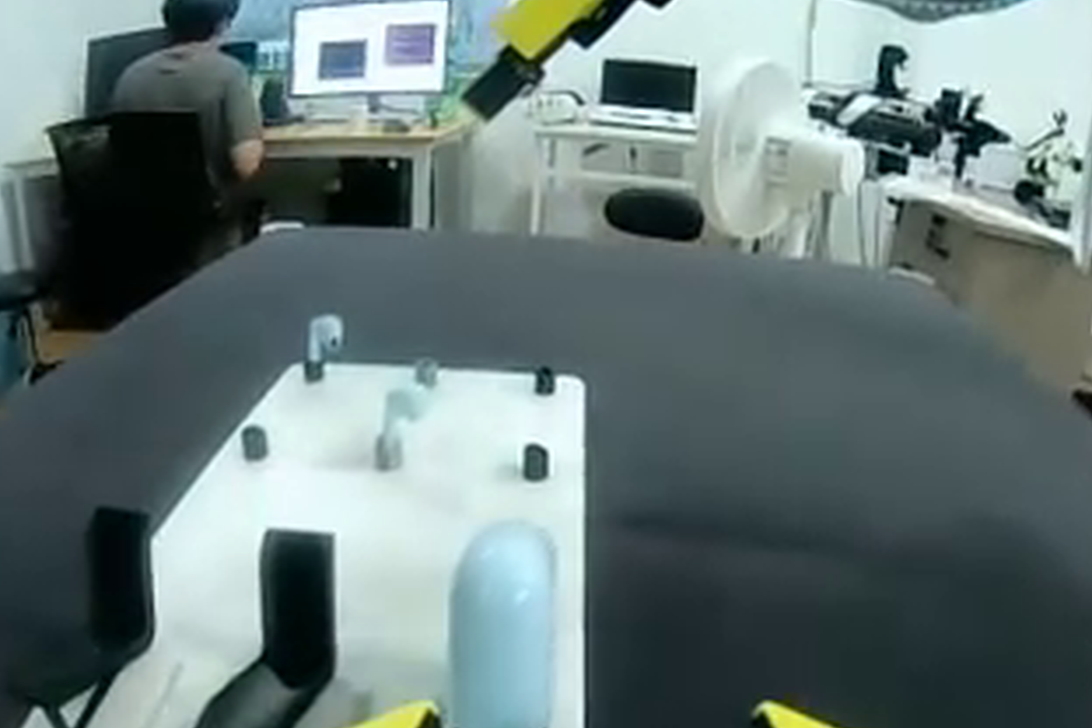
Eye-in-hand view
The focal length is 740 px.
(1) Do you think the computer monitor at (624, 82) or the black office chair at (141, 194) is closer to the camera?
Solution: the black office chair
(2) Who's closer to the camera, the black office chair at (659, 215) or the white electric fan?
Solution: the white electric fan
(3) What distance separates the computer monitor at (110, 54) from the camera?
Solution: approx. 210.0 cm
